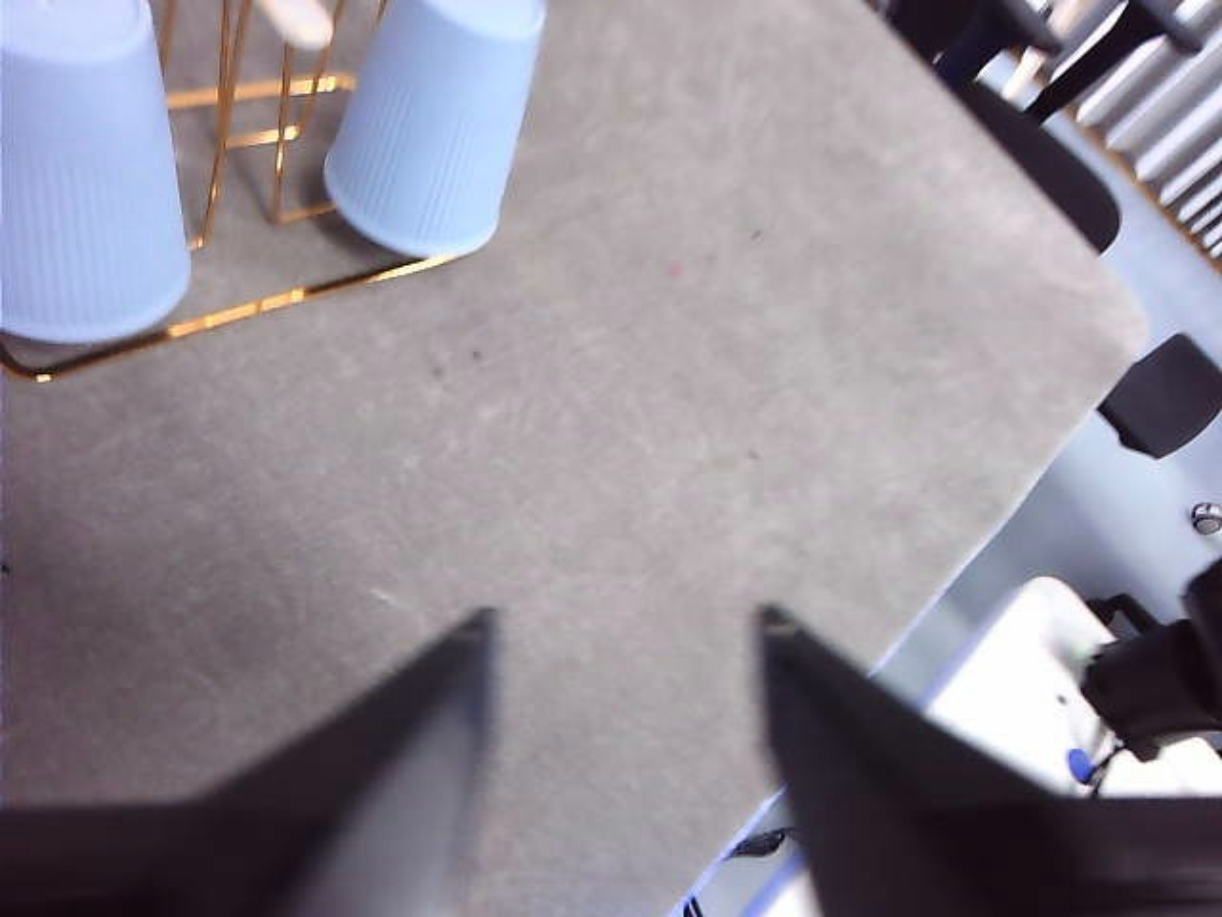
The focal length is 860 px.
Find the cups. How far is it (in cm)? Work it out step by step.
Location: (438, 115)
Endpoints: (350, 96), (516, 139)
Size in pixels = √((516 − 350)² + (139 − 96)²) = 171 px
Physical size ≈ 7.5 cm
Distance from the camera = focal length × physical size ÷ size in pixels = 860 × 7.5 ÷ 171 = 37.7 cm
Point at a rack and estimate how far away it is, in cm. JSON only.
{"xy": [249, 304], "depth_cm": 40.4}
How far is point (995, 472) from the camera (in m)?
0.582
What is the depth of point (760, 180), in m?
0.634
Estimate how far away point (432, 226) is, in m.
0.418
